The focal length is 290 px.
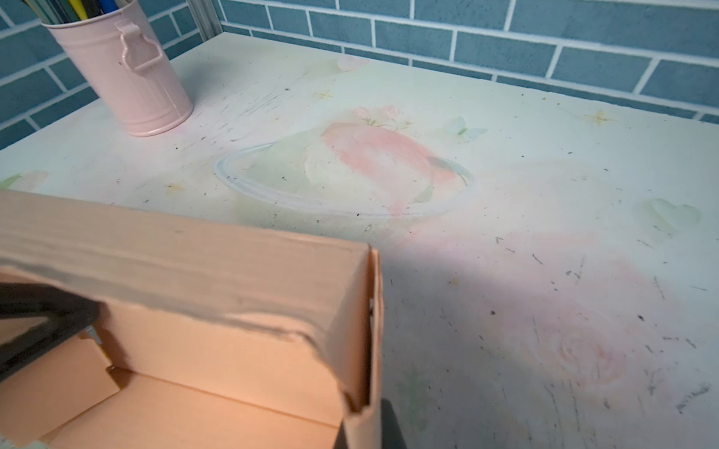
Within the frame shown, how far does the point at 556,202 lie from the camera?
26.8 centimetres

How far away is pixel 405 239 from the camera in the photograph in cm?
25.4

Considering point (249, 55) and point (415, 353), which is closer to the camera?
point (415, 353)

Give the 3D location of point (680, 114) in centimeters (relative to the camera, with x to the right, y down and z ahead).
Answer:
(36.4, -11.6, 33.7)

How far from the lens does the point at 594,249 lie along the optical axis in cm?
23.3

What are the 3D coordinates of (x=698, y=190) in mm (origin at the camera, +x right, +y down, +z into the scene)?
(306, -29, 263)

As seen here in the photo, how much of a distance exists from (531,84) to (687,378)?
0.349 metres

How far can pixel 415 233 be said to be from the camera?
0.257 meters

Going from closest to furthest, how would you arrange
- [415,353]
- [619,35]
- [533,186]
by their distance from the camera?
[415,353] < [533,186] < [619,35]

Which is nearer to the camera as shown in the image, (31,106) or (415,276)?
(415,276)

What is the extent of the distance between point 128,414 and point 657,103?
558 mm

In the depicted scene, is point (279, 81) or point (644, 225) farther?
point (279, 81)

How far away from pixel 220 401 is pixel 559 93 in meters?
0.470

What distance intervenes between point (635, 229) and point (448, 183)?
0.512 ft

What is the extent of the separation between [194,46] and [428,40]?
19.40 inches

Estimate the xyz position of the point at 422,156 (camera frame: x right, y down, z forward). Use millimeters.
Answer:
(69, -68, 324)

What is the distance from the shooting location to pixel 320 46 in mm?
544

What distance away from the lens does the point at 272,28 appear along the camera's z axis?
1.892 feet

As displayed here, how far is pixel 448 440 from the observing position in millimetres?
160

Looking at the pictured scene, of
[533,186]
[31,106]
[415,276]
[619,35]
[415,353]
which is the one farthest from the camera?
[31,106]

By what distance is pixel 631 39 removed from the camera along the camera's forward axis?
32.5cm

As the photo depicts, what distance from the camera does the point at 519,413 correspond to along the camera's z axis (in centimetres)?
16.5

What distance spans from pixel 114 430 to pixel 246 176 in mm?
229
